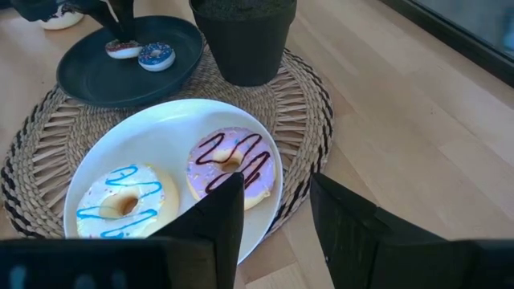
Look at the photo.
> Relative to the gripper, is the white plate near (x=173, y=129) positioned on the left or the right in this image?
Left
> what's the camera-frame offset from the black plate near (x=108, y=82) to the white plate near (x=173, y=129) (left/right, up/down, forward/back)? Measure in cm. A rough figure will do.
10 cm to the right, 7 cm down, 5 cm back
